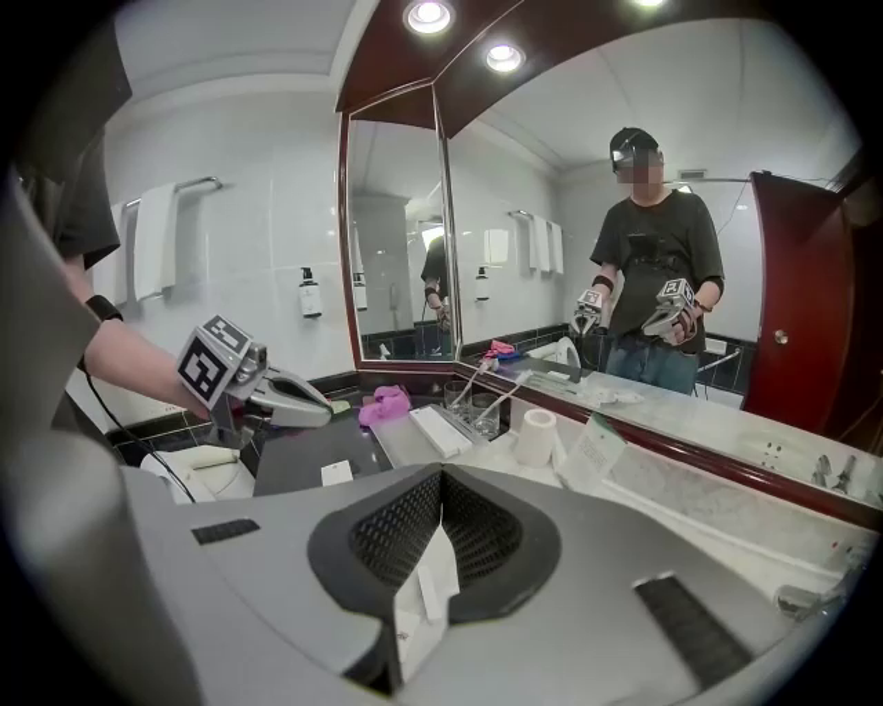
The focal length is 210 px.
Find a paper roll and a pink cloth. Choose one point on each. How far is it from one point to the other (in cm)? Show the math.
Paper roll: at (538, 435), depth ≈ 35.7 cm
Pink cloth: at (391, 400), depth ≈ 63.3 cm
Difference in the image plane ≈ 34.4 cm
Depth difference = 63.3 - 35.7 = 27.6 cm
Straight-line distance = √(difference in the image plane² + depth difference²) = √(34.4² + 27.6²) = 44.1 cm
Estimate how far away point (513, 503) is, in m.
0.07
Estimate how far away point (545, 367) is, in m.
0.93
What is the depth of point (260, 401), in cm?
17.8
